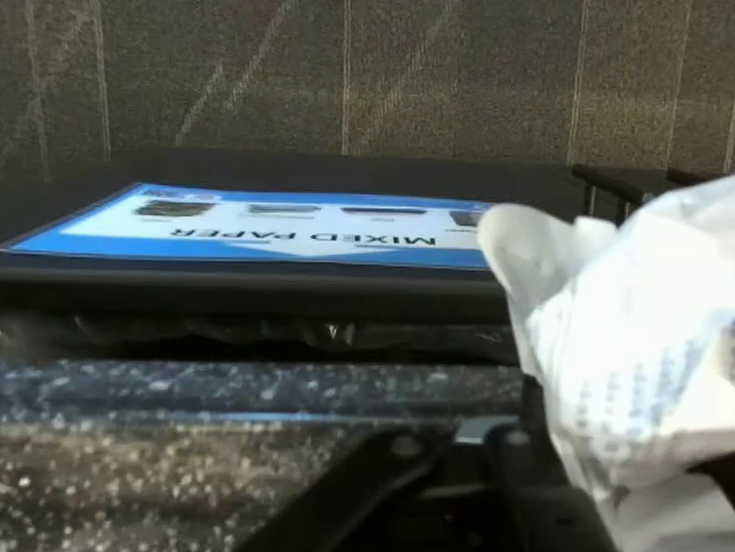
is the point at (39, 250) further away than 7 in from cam Yes
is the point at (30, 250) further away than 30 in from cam No
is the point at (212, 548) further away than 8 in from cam No
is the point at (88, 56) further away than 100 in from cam No
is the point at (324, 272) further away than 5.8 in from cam Yes
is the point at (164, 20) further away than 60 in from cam No
